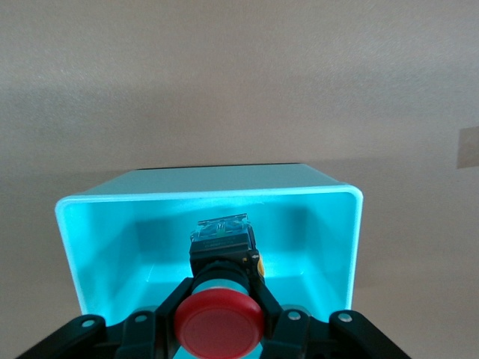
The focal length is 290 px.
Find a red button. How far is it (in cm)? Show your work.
Position in the image: (218, 321)
Edge pixels: (174, 323), (263, 323)
Span in pixels = 263 - 174 = 89 px
Actual span ≈ 3.6 cm
Depth = focal length × actual span / span in pixels = 290 × 3.6 / 89 = 11.7 cm
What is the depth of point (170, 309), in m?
0.123
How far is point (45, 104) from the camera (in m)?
0.188
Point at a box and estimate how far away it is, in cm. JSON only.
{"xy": [125, 228], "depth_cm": 20.1}
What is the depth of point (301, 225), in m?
0.221
